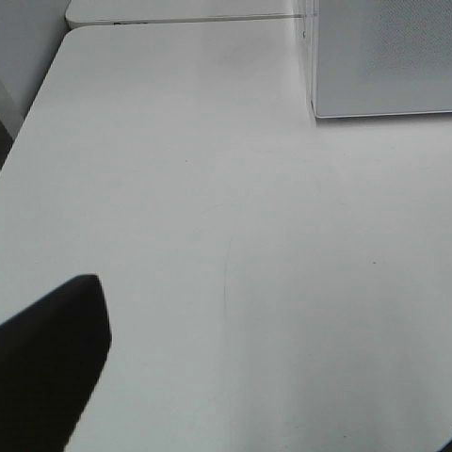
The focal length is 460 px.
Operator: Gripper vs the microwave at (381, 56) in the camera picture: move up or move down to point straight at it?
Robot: Up.
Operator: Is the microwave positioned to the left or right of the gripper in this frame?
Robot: Right.
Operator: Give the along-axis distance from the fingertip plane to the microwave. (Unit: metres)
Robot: About 0.392 metres.
